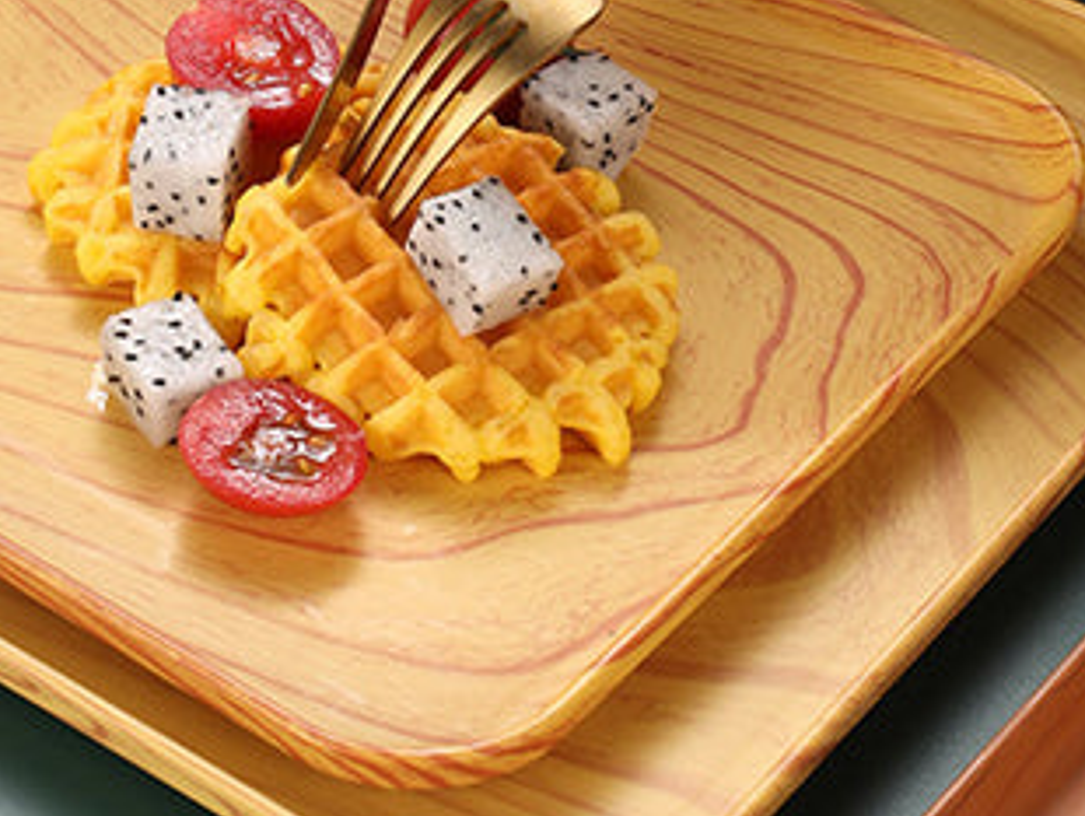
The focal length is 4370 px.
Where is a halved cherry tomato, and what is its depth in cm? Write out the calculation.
Location: (271, 446)
Opposite edges: (176, 429), (369, 464)
Size in pixels = sqrt((369 - 176)^2 + (464 - 429)^2) = 196 px
Actual size: about 3.4 cm
Distance = focal length * actual size / size in pixels = 4370 * 3.4 / 196 = 75.8 cm
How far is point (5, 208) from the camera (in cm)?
81.4
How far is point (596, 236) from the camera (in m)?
0.792
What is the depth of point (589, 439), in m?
0.761
